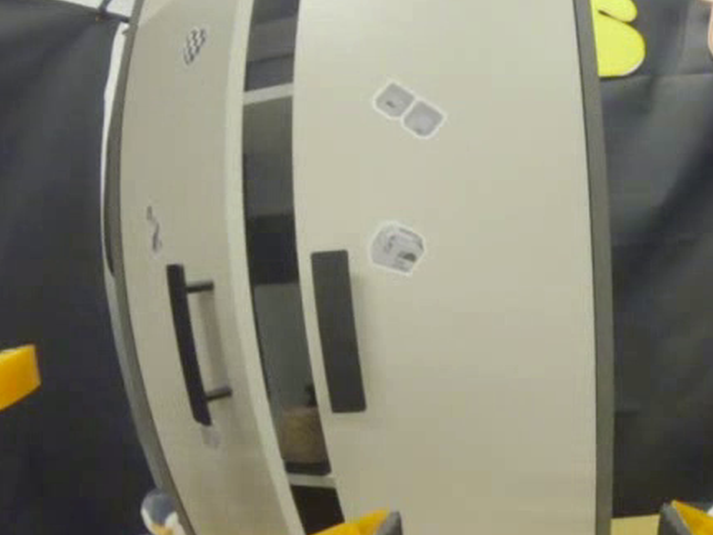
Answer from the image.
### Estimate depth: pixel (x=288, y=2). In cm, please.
I'd say 57.2 cm.

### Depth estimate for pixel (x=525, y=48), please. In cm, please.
I'd say 40.8 cm.

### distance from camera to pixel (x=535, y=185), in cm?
The camera is 41.5 cm from pixel (x=535, y=185).

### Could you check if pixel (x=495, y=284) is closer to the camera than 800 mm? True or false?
true

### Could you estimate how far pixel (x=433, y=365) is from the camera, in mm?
Pixel (x=433, y=365) sits about 423 mm away.

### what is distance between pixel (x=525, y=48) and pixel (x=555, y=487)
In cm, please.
~45.9 cm

